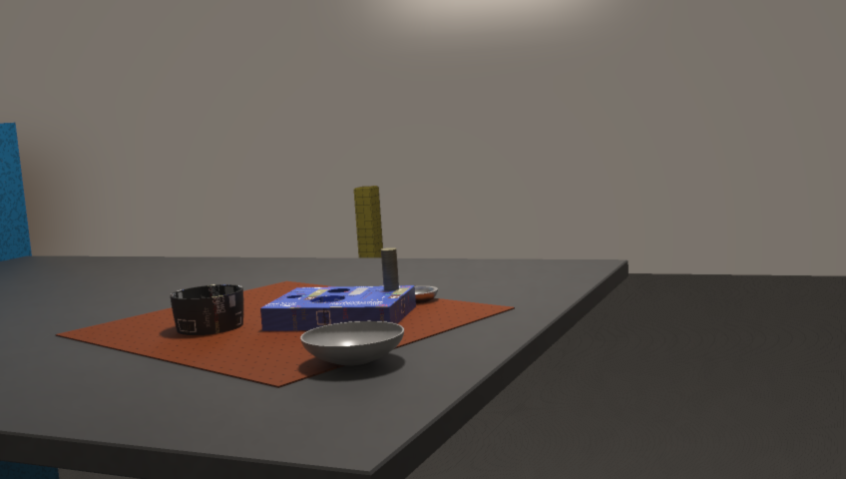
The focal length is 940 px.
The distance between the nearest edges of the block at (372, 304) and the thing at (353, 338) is 0.078 m.
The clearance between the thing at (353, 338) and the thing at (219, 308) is 0.182 m.
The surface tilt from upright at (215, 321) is 6 deg.
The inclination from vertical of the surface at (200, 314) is 5 deg.
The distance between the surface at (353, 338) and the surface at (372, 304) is 0.102 m.
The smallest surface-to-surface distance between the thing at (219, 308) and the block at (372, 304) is 0.034 m.
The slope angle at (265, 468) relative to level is 89 deg.
